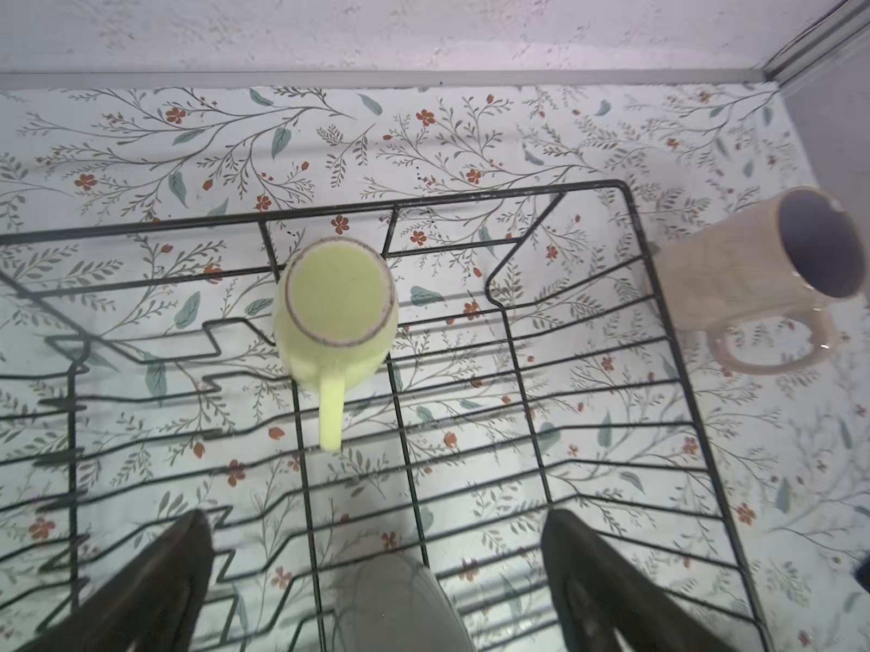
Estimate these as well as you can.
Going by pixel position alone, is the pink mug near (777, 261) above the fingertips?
Yes.

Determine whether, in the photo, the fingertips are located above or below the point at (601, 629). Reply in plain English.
In the photo, the fingertips are above the point at (601, 629).

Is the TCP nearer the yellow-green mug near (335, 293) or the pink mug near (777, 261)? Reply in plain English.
It would be the yellow-green mug.

